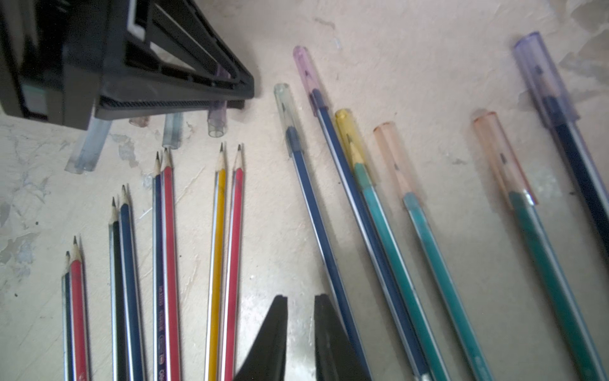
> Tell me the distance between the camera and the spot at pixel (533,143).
Approximately 4.3 in
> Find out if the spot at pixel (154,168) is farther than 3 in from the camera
Yes
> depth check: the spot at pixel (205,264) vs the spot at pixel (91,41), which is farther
The spot at pixel (205,264)
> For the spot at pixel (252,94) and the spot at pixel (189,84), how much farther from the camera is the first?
Approximately 1.6 in
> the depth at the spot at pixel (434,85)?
Approximately 4.9 in
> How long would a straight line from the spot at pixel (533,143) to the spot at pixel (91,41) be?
Approximately 7.8 in
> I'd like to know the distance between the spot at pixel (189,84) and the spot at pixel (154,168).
Approximately 3.1 in
